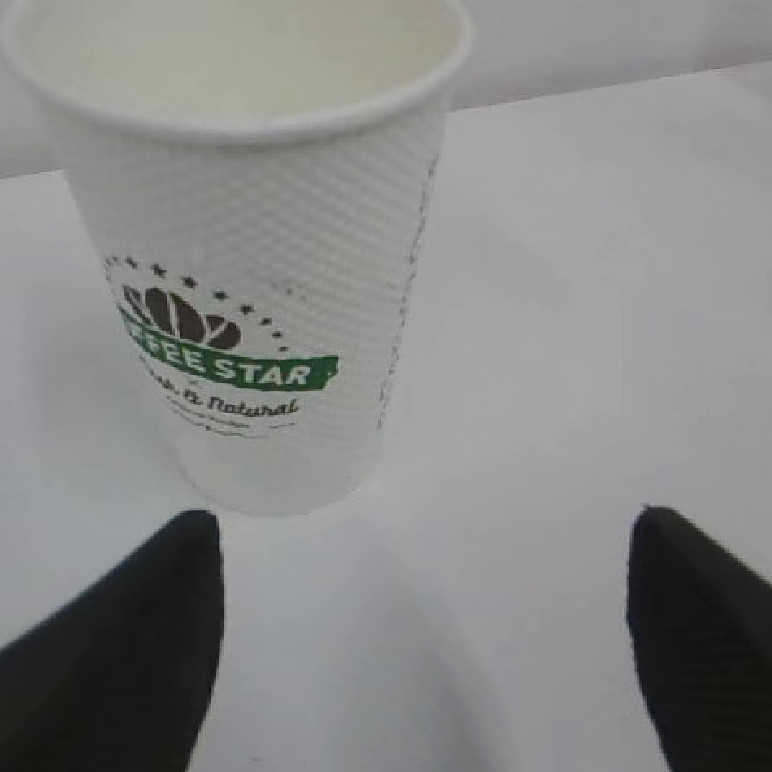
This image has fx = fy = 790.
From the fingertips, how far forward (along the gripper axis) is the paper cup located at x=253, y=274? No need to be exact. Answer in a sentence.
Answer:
The remaining forward travel before the fingers are even with the paper cup located at x=253, y=274 is 4 centimeters.
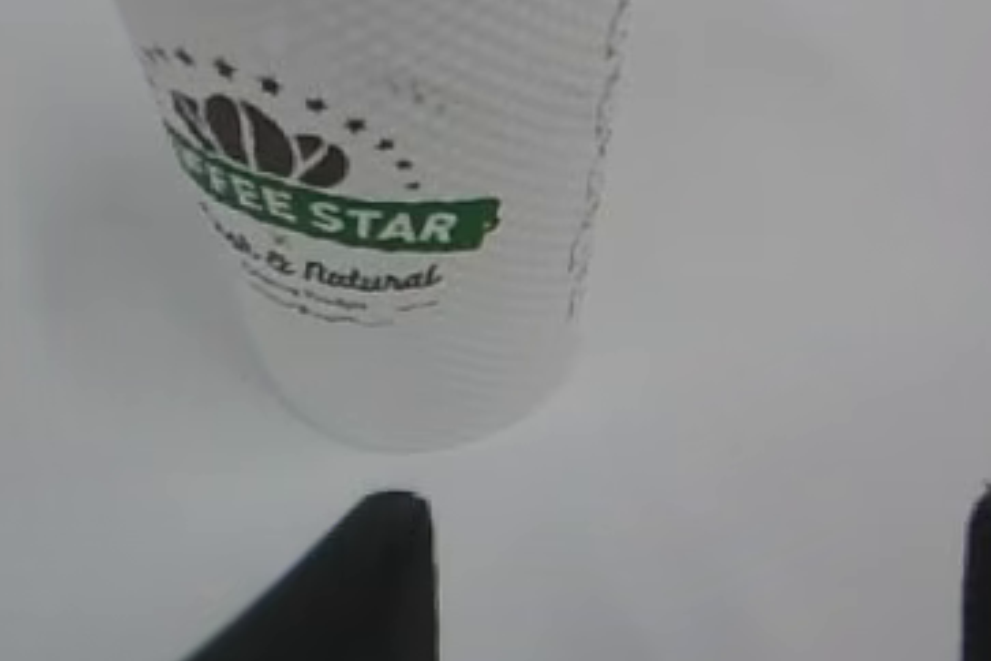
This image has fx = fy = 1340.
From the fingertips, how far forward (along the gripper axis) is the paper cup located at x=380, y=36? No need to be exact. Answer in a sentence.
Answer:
The remaining forward travel before the fingers are even with the paper cup located at x=380, y=36 is 5 centimeters.
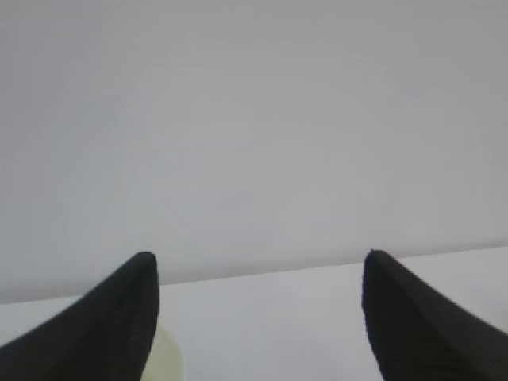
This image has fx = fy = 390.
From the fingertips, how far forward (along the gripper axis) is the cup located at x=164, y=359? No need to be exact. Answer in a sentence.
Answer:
The remaining forward travel before the fingers are even with the cup located at x=164, y=359 is 7 centimeters.
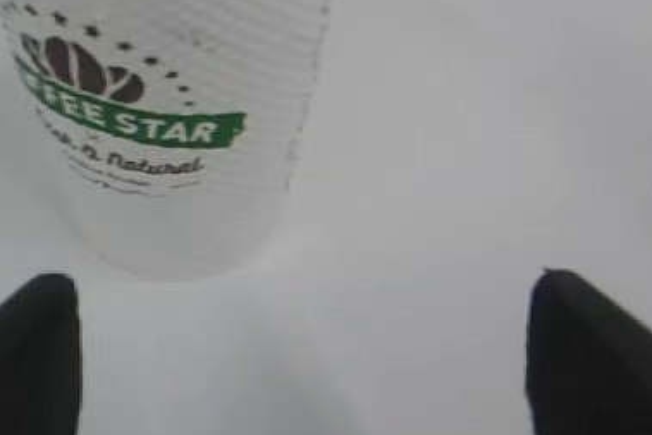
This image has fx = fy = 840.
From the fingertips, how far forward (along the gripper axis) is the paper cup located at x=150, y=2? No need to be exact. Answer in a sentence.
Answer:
The remaining forward travel before the fingers are even with the paper cup located at x=150, y=2 is 3 centimeters.
